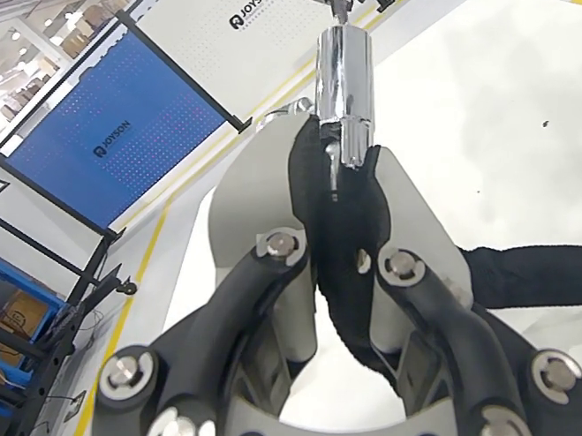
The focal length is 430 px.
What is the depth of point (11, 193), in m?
3.13
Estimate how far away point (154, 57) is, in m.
3.01
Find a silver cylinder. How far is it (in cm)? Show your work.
Pixel: (343, 76)
Edge pixels: (316, 95), (373, 95)
Span in pixels = 373 - 316 = 57 px
Physical span: about 1.7 cm
Depth = focal length * physical span / span in pixels = 430 * 1.7 / 57 = 12.8 cm
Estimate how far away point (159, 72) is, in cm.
306.7
